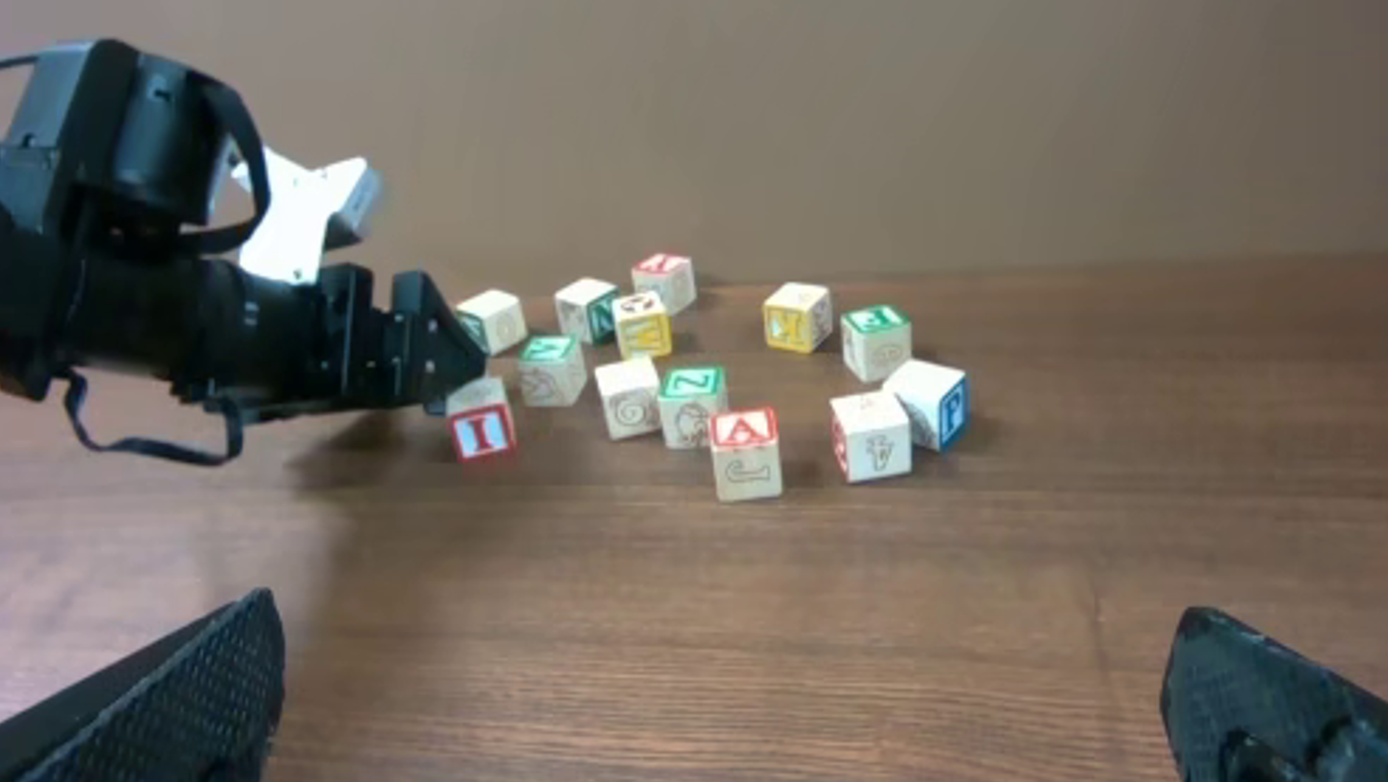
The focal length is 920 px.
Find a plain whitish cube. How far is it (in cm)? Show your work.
Pixel: (624, 376)
Endpoints: (624, 363), (638, 432)
Size in the image = √((638 − 624)² + (432 − 363)²) = 70 px
Real size ≈ 3.7 cm
Distance = focal length × real size / size in the image = 920 × 3.7 / 70 = 48.6 cm
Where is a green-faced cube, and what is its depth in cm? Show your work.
Pixel: (692, 396)
Endpoints: (692, 368), (692, 447)
Size in the image = 447 − 368 = 79 px
Real size ≈ 4.0 cm
Distance = focal length × real size / size in the image = 920 × 4.0 / 79 = 46.6 cm
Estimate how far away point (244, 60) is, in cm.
62.1
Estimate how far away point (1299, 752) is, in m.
0.07
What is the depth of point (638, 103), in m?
0.60
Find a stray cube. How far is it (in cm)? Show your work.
Pixel: (932, 388)
Endpoints: (912, 359), (955, 436)
Size in the image = √((955 − 912)² + (436 − 359)²) = 88 px
Real size ≈ 4.3 cm
Distance = focal length × real size / size in the image = 920 × 4.3 / 88 = 45.0 cm
